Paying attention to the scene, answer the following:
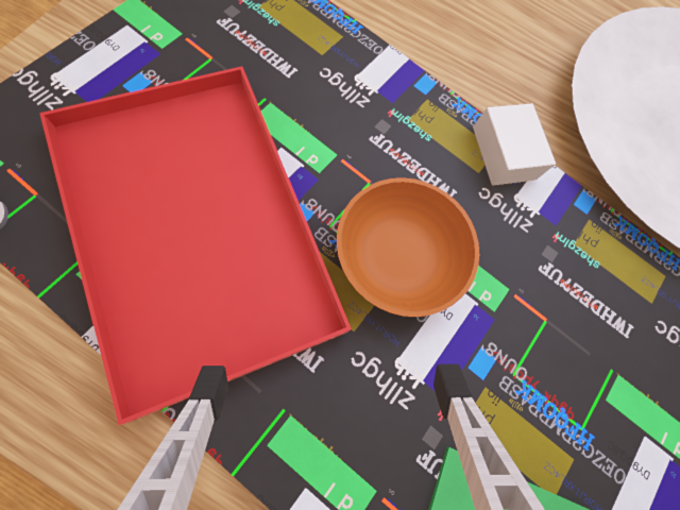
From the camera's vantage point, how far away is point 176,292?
0.245m

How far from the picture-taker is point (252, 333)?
0.243 meters

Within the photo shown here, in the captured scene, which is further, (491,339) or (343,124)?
(343,124)

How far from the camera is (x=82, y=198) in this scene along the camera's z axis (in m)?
0.256

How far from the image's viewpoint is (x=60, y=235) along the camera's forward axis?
25.0 cm

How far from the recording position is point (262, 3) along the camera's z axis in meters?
0.327

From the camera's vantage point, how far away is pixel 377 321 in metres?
0.258

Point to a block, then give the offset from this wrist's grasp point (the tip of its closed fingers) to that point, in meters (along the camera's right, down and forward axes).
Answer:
(513, 143), offset (0.129, -0.124, 0.144)

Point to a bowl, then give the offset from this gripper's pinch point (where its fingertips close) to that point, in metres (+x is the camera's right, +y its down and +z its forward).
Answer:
[408, 247], offset (0.051, -0.049, 0.131)

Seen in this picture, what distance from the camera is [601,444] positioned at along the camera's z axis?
253 mm

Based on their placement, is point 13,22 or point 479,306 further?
point 13,22

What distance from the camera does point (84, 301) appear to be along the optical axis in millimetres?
240

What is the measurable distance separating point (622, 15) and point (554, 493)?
396mm

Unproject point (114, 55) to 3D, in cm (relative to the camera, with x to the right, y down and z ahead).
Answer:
(-16.9, -14.9, 29.4)

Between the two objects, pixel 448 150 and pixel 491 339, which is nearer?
pixel 491 339

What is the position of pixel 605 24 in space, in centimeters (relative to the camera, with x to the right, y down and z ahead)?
(23.3, -20.2, 34.6)

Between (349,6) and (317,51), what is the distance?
0.061 m

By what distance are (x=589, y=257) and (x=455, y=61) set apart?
0.638 ft

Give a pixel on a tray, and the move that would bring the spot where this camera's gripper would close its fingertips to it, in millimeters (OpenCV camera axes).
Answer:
(187, 238), offset (-96, -54, 115)

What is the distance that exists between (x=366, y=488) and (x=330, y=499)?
0.069 ft
